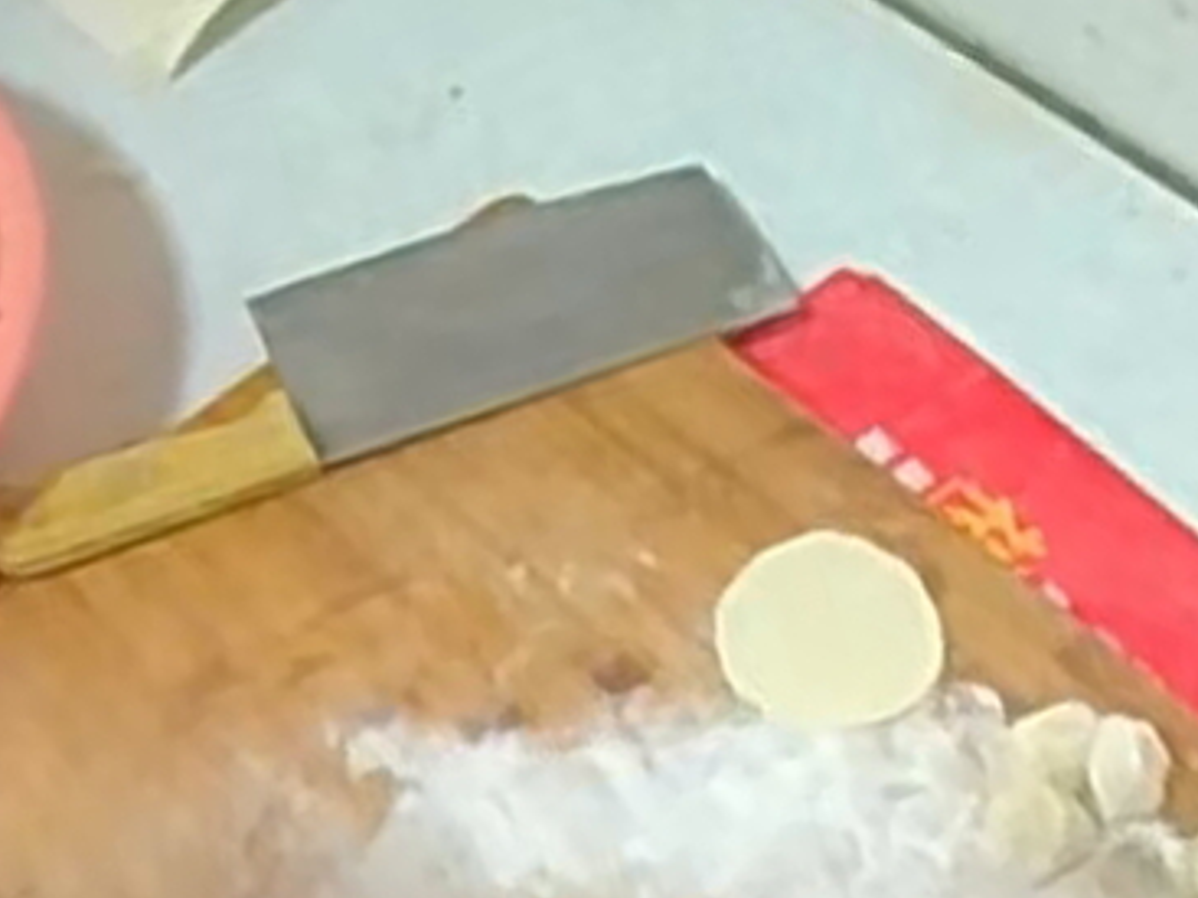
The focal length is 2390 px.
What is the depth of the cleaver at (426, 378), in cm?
81.3
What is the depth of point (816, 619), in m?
0.741
